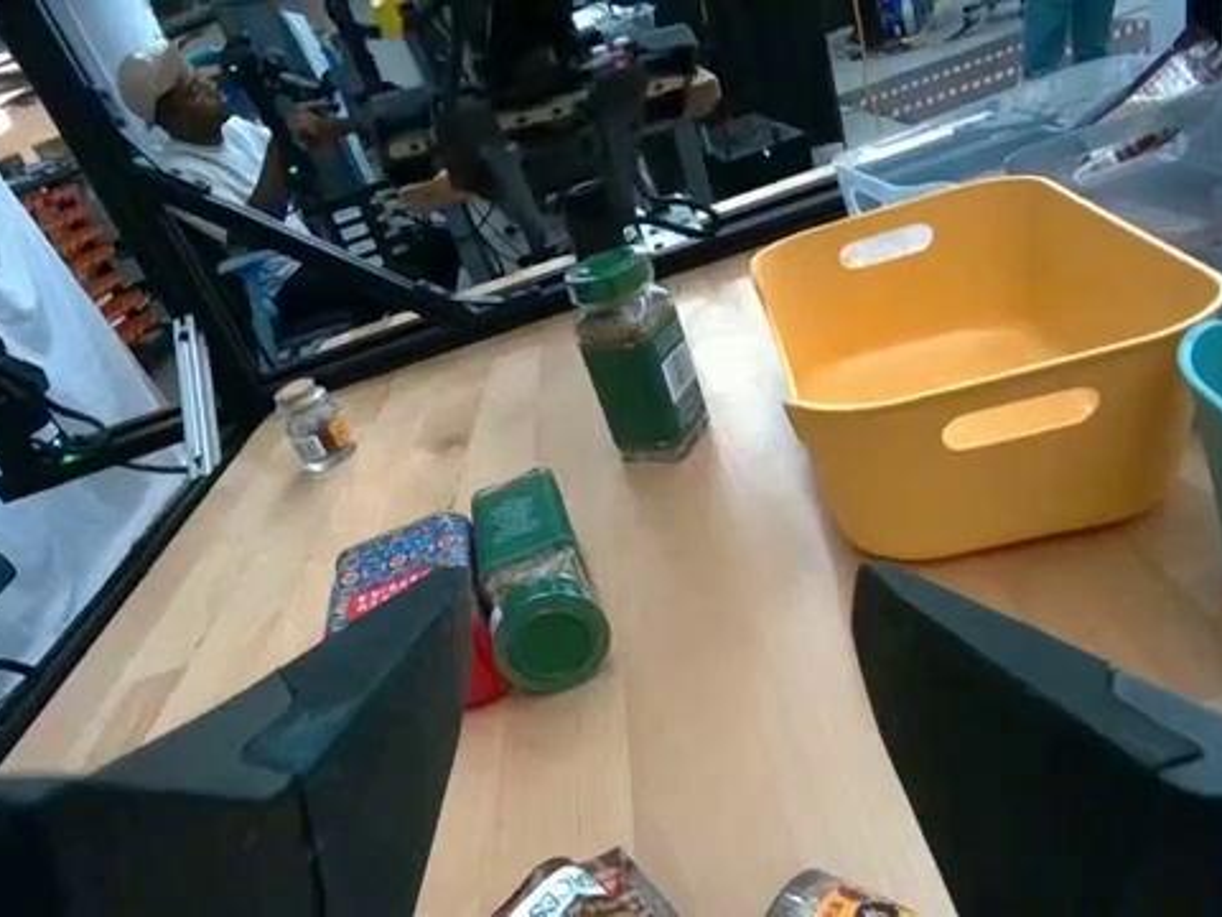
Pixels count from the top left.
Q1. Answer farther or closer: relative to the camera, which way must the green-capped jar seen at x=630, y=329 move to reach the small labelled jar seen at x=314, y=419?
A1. Farther.

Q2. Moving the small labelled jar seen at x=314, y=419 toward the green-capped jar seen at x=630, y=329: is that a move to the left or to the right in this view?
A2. Right.

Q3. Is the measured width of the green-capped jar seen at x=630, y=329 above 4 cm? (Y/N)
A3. Y.

